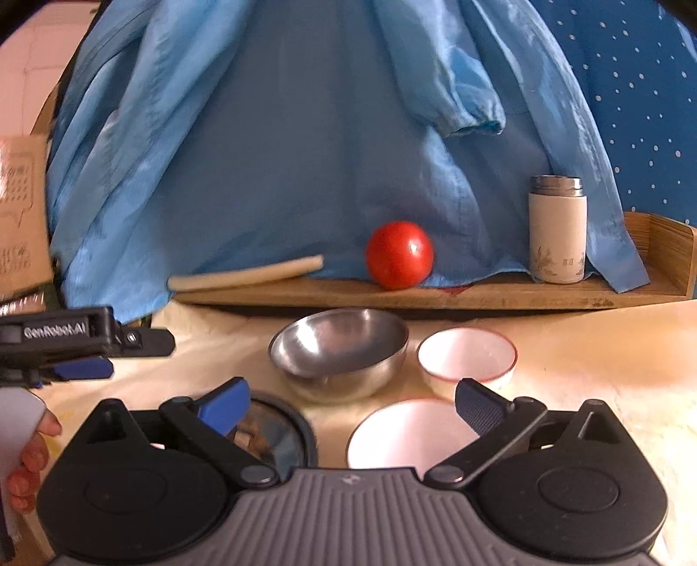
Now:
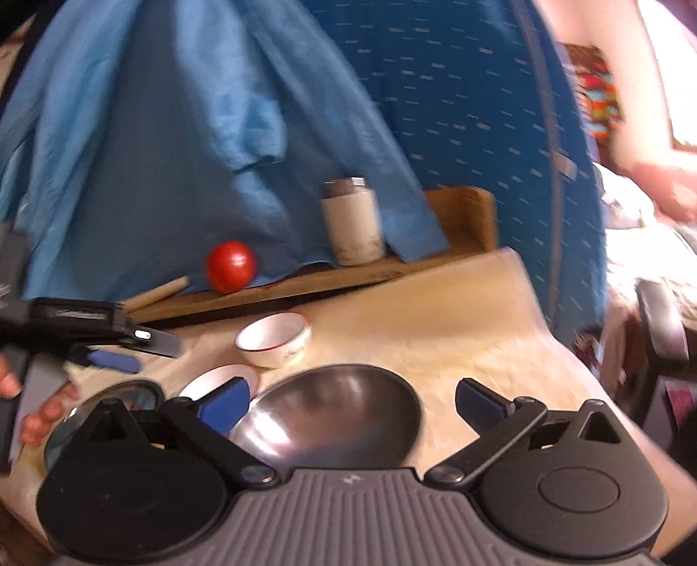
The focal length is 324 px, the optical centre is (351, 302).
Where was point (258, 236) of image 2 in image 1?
[438, 222]
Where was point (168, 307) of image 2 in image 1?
[297, 292]
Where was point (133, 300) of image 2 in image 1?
[242, 273]
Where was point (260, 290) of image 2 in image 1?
[442, 293]
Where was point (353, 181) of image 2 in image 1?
[573, 181]
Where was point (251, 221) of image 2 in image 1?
[433, 202]
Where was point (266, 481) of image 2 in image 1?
on the gripper
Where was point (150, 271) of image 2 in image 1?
[271, 240]
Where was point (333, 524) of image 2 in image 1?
on the gripper
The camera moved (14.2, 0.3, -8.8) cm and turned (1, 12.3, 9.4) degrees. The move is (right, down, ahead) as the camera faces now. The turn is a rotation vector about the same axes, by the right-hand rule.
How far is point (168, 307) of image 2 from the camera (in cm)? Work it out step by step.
Match in image 1: (297, 292)
Lens distortion: too large to triangulate
Depth by eye ≈ 44.2 cm
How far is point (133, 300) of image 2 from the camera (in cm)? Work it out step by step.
Match in image 1: (242, 273)
Lens distortion: too large to triangulate
Depth by eye ≈ 46.4 cm
